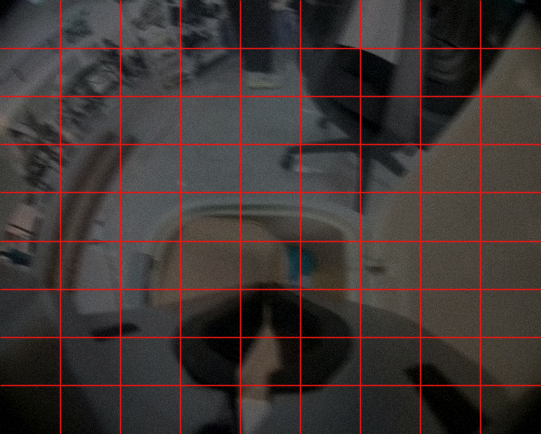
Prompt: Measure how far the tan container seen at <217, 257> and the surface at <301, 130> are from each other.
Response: 0.818 m.

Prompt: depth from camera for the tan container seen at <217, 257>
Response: 0.139 m.

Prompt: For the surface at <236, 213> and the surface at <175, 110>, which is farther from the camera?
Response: The surface at <175, 110>.

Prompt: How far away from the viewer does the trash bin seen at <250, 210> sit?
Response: 0.157 m.

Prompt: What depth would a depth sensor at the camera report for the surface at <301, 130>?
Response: 0.727 m.

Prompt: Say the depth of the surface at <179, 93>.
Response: 1.188 m.

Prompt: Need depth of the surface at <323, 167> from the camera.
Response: 0.620 m.

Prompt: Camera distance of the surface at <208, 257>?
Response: 0.139 m.

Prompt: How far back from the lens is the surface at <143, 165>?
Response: 0.774 m.

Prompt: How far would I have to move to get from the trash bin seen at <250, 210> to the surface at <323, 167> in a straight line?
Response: 0.575 m.

